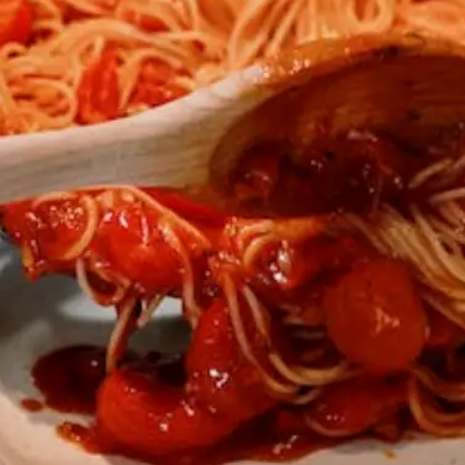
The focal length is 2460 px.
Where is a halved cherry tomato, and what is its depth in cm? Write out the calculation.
Location: (225, 374)
Edge pixels: (207, 307), (238, 427)
Size in pixels = sqrt((238 - 207)**2 + (427 - 307)**2) = 124 px
Physical size ~ 3.4 cm
Distance from the camera = focal length * physical size / size in pixels = 2460 * 3.4 / 124 = 67.5 cm
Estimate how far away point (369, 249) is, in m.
0.686
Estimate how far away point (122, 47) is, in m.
0.778
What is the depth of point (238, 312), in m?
0.686
